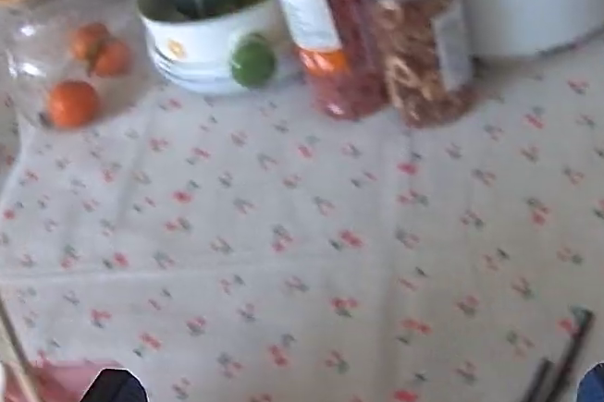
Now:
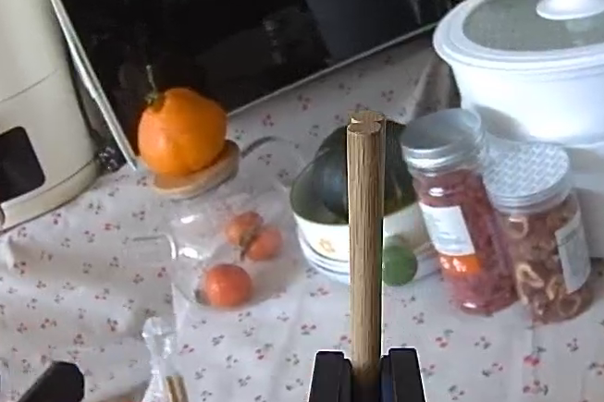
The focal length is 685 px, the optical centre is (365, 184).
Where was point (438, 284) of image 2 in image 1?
[301, 87]
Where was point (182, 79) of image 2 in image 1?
out of view
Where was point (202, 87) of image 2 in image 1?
out of view
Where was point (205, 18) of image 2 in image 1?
out of view
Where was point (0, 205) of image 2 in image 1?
out of view
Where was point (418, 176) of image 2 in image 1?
out of view
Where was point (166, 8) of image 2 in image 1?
out of view
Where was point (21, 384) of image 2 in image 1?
out of view
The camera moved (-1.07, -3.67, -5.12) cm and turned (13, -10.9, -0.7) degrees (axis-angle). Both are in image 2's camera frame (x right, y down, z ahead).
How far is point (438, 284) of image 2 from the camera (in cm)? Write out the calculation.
Match in image 1: (301, 87)
Lens distortion: small
Without the rotation = (301, 87) rotated by (-13, 10.9, 0.7) degrees = (432, 244)
Shift in y = 244 − 284 = -40 px
Pixels from centre = 244 − 184 = 60 px
Depth = (focal length × move down − pixels from centre × move ahead) / shift = (685 × (-3.67) − 60 × (-5.12)) / (-40) = (-2513.95 − (-307.2)) / (-40) = -2206.75 / (-40) = 55.2 cm
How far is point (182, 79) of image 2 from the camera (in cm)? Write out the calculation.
Match in image 1: out of view, so can't triangulate
Depth by eye ≈ 67.1 cm
